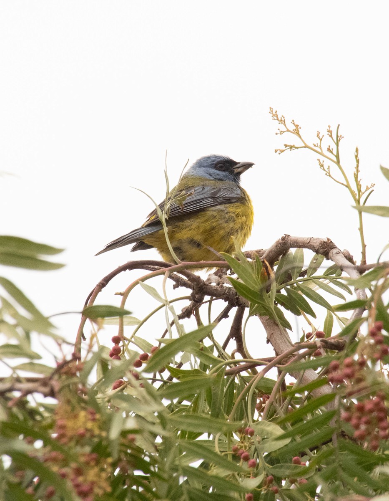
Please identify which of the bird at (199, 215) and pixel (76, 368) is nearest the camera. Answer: pixel (76, 368)
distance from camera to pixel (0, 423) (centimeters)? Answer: 35.5
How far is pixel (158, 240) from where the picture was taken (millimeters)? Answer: 751
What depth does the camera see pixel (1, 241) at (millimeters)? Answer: 360
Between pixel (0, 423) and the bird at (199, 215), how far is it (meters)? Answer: 0.436
